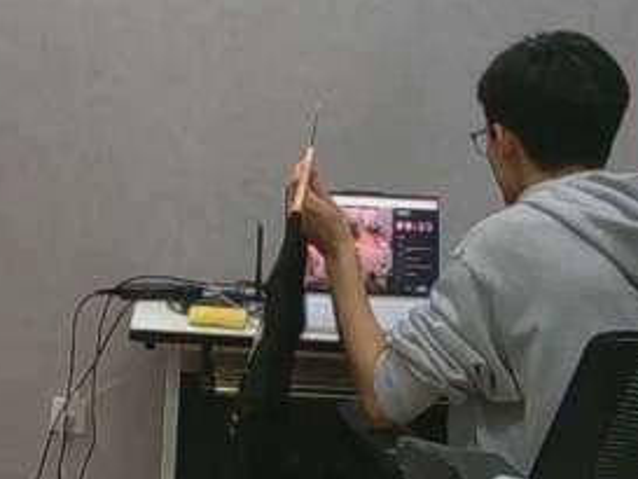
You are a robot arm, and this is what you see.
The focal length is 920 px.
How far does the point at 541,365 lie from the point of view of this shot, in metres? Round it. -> approximately 1.21m
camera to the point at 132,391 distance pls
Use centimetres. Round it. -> approximately 221cm
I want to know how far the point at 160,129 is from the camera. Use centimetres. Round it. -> approximately 217cm
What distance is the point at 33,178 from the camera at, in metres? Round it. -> approximately 2.14m
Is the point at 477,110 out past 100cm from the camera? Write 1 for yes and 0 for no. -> 1
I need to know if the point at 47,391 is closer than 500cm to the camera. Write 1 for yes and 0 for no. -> 1
